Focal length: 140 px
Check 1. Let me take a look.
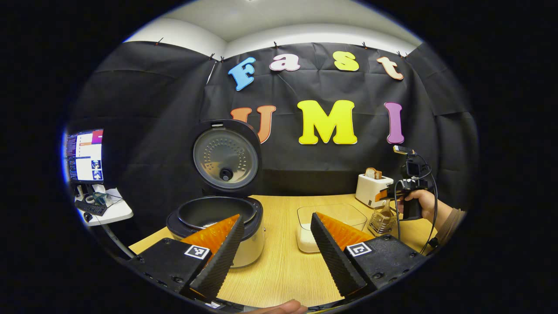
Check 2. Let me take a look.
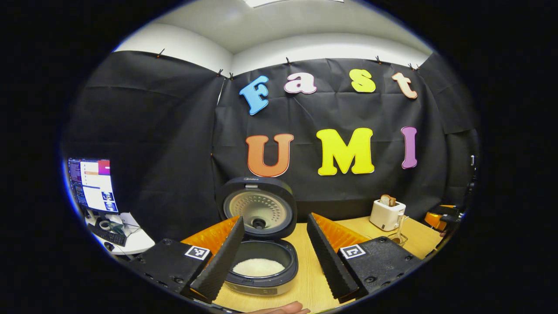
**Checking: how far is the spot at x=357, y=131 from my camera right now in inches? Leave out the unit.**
25.8

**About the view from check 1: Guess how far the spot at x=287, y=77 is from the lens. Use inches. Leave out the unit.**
29.3

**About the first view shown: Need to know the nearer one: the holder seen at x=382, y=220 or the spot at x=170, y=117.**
holder seen at x=382, y=220

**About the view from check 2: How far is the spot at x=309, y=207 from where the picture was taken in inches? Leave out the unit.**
29.0

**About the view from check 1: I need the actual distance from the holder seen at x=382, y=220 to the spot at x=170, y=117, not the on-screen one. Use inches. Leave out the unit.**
47.8

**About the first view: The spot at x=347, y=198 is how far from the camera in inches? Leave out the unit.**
26.2

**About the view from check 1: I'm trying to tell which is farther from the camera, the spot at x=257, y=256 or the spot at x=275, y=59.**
spot at x=275, y=59

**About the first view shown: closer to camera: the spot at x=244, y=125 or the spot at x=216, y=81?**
spot at x=244, y=125

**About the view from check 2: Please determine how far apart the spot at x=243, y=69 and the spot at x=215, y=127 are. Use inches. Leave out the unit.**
25.9

